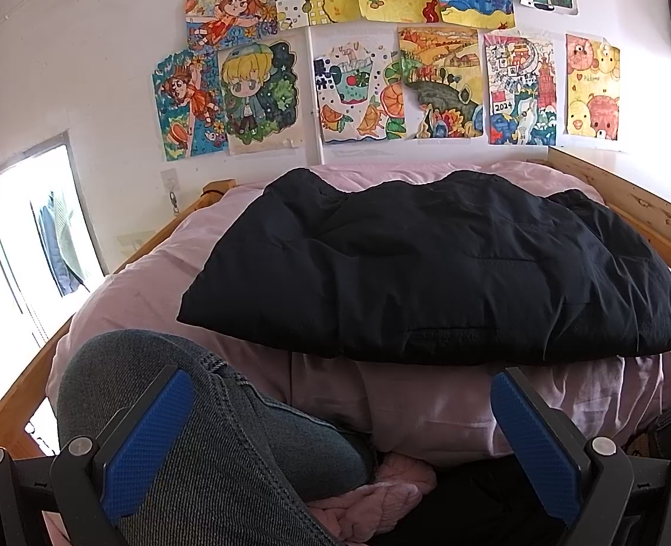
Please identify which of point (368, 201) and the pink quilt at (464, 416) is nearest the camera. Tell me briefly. the pink quilt at (464, 416)
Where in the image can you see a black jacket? (434, 269)
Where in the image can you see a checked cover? I can't tell, because I don't see any checked cover.
